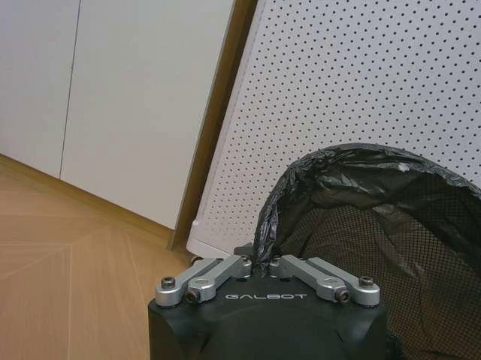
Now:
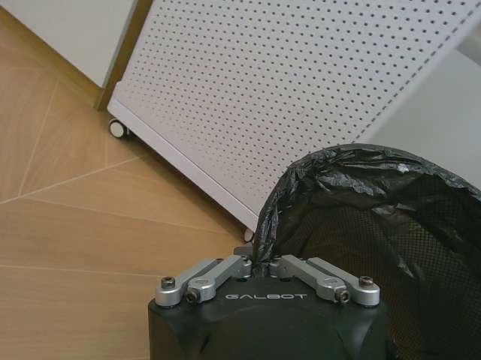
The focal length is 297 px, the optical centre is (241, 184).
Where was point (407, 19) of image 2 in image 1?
[474, 110]
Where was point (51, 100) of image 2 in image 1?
[132, 257]
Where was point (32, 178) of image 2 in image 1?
out of view
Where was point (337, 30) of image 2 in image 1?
[410, 133]
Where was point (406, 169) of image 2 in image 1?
moved
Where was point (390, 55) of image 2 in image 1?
[469, 143]
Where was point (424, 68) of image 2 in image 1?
out of view
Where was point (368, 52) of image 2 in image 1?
[447, 144]
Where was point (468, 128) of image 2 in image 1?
out of view
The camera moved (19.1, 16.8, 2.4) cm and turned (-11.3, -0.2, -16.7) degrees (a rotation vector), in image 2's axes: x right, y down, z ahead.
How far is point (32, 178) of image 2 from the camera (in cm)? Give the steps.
Same point in image 1: out of view, so can't triangulate
Depth: about 55.0 cm
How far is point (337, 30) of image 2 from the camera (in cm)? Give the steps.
Same point in image 1: (410, 133)
Lens distortion: small
Corrected for the turn = (410, 133) rotated by (11.3, 0.2, 16.7) degrees = (434, 125)
Shift in x = 434 - 337 = 97 px
Pixels from centre = 434 - 241 = 193 px
Depth = (focal length * move right - pixels from centre * move ahead) / shift = (297 * 19.1 - 193 * 2.4) / 97 = (5672.7 - 463.2) / 97 = 5209.5 / 97 = 53.7 cm
